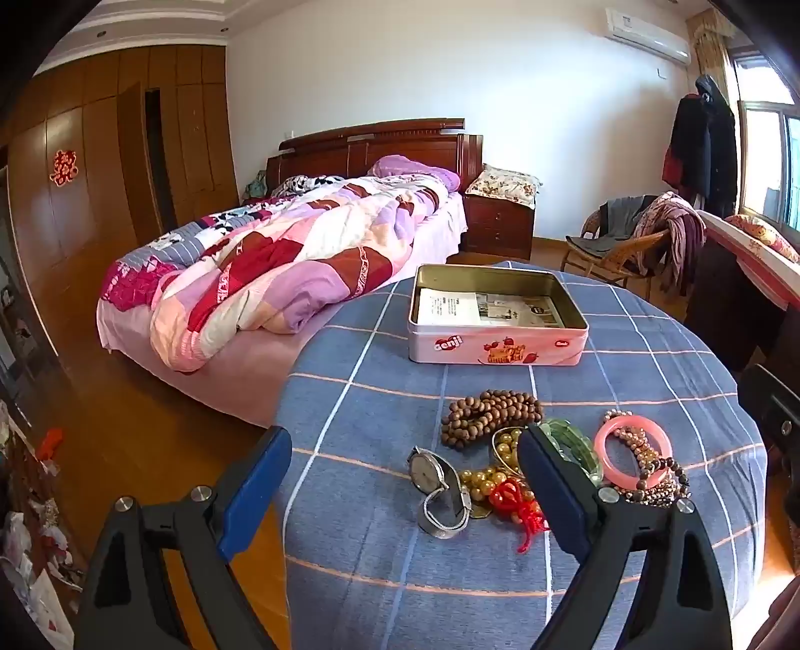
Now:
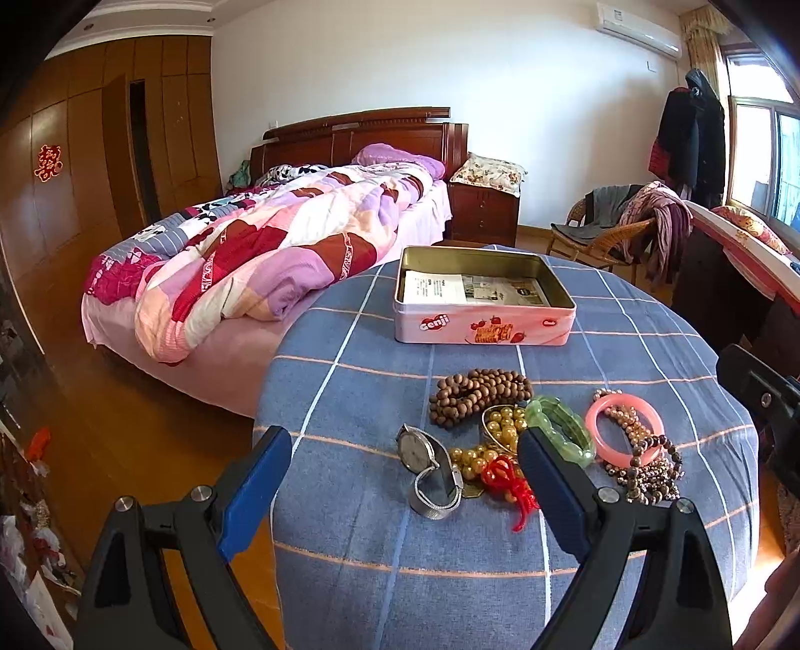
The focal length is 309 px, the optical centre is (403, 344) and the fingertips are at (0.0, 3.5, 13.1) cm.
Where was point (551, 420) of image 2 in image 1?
[560, 442]
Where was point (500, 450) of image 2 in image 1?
[509, 473]
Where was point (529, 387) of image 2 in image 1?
[540, 409]
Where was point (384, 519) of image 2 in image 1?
[394, 538]
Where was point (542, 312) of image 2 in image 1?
[555, 333]
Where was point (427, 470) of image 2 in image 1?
[436, 491]
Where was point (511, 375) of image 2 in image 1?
[523, 397]
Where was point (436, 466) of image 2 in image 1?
[446, 488]
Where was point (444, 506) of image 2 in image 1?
[451, 526]
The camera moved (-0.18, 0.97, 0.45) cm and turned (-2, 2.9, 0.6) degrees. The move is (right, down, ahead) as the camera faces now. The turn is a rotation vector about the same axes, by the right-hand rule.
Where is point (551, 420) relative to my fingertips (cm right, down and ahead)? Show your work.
Same point in image 1: (560, 442)
Lens distortion: too large to triangulate
Depth by eye ~ 23.3 cm
Right of the camera ~ 12.5 cm
Down from the camera ~ 6.4 cm
Offset = (right, down, depth) - fingertips = (12.5, 6.4, 23.3) - (0.0, 3.5, 13.1) = (12.5, 2.9, 10.2) cm
If I closed now, would that point be between the fingertips? no
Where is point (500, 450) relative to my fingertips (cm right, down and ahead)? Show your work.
Same point in image 1: (509, 473)
Lens distortion: too large to triangulate
Depth by eye ~ 19.6 cm
Right of the camera ~ 6.7 cm
Down from the camera ~ 7.3 cm
Offset = (right, down, depth) - fingertips = (6.7, 7.3, 19.6) - (0.0, 3.5, 13.1) = (6.7, 3.8, 6.5) cm
If I closed now, would that point be between the fingertips? no
